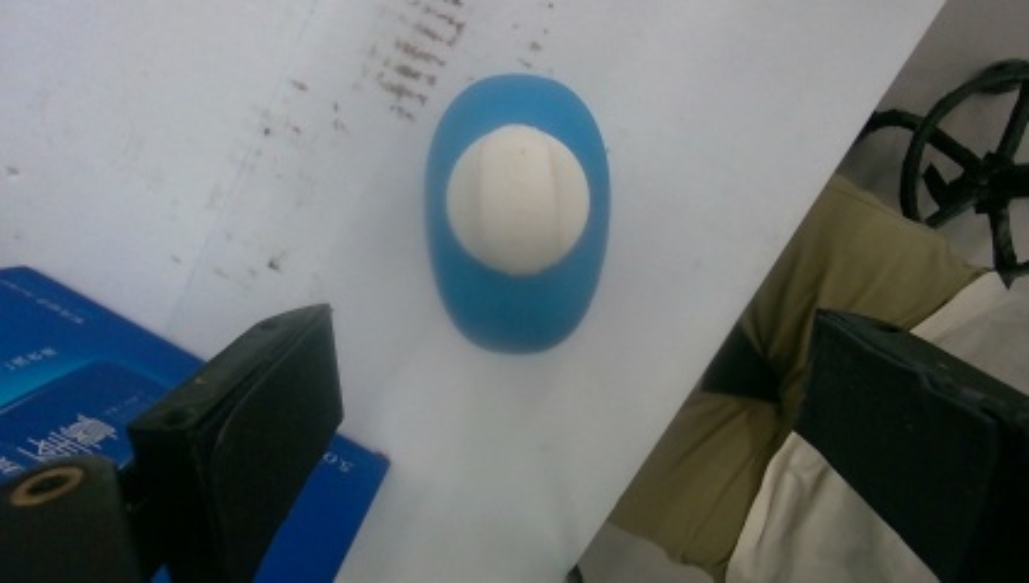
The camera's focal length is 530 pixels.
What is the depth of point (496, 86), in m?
0.14
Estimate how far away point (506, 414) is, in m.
0.33
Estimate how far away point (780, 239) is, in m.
0.31
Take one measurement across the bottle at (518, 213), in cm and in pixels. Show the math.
Real span ≈ 7.9 cm
Opposite edges: (518, 76), (518, 351)
Span in pixels = 351 - 76 = 275 px
